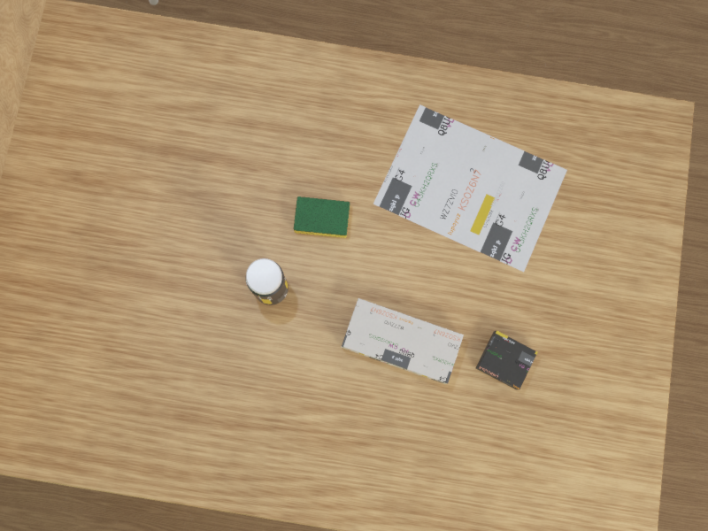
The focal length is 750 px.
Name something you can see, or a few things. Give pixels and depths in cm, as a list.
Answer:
- sponge [321,217]: 132.9 cm
- box [402,341]: 128.4 cm

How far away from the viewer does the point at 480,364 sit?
1291mm

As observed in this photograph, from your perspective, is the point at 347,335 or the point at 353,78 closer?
the point at 347,335

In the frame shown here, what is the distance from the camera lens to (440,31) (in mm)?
2370

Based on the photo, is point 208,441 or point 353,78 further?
point 353,78

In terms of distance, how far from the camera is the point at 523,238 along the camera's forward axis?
1358 millimetres

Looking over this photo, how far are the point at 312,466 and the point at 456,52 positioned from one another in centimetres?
153.0

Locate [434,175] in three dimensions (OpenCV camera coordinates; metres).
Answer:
(0.147, -0.164, 1.374)

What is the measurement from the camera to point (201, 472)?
1.275 meters

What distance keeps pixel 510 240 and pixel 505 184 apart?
104mm

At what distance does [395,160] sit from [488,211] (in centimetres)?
19.5

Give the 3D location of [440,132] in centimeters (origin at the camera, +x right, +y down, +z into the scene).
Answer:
(16.0, -24.6, 138.9)

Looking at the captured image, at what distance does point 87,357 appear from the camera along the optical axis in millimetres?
1303

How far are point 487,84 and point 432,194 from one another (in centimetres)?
23.8

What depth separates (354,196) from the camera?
1364 mm

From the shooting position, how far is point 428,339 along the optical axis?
4.217 ft

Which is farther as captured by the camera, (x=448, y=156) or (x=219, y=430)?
(x=448, y=156)

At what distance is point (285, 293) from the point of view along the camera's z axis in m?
1.298
